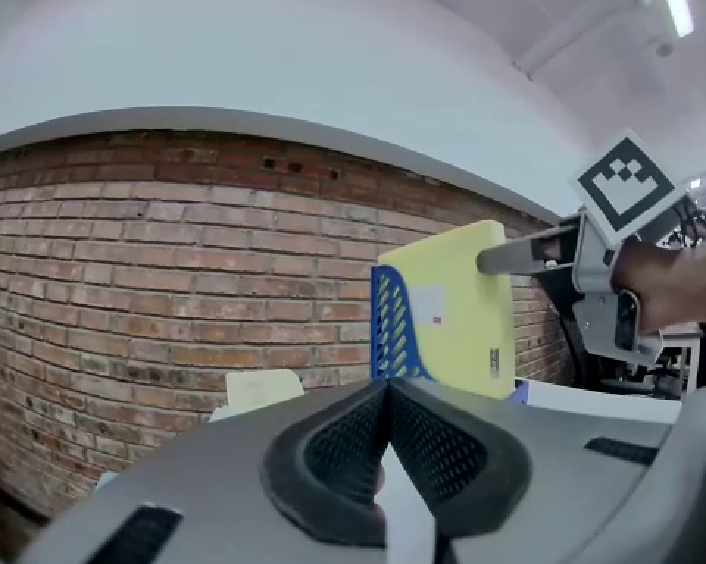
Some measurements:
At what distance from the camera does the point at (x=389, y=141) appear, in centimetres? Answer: 53.1 centimeters
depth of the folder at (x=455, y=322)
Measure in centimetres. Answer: 24.8 centimeters
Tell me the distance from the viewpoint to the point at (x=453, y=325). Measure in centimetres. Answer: 25.1 centimeters
